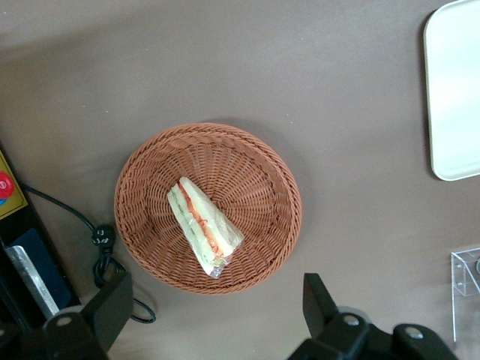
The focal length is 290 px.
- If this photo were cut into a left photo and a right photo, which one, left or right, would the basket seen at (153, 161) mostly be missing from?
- Right
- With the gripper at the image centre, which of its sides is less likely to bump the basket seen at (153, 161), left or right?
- Right
